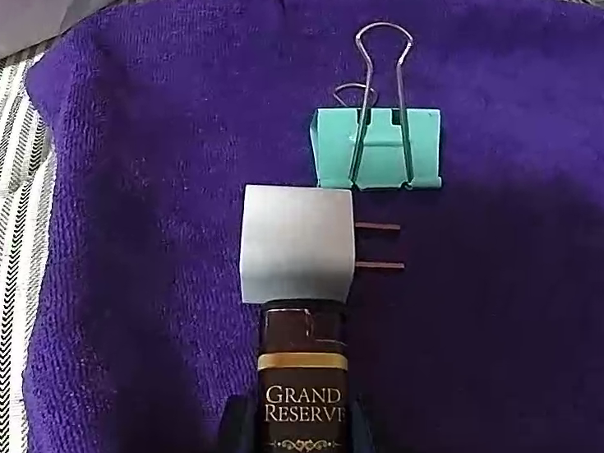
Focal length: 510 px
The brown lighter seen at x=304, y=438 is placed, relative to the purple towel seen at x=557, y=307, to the left in this shot.
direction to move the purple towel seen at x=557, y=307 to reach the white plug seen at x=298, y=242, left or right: left
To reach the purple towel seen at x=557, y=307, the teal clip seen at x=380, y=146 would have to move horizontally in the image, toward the right.
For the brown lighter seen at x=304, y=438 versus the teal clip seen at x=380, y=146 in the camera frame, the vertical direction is down.
